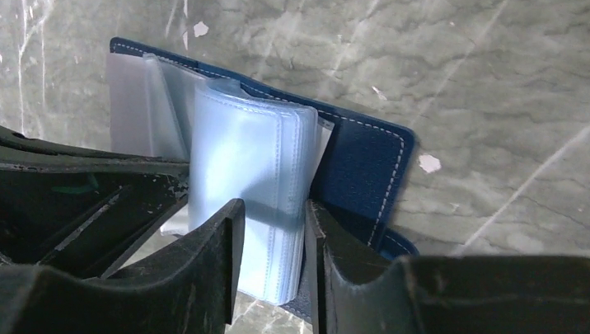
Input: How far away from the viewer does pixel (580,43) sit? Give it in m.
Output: 0.096m
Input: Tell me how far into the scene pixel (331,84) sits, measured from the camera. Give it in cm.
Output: 13.6cm
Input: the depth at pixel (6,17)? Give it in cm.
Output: 23.9cm
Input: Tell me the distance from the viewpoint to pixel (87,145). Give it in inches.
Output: 9.3in
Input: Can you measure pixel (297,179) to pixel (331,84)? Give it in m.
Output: 0.039m
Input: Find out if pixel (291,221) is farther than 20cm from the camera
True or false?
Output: false
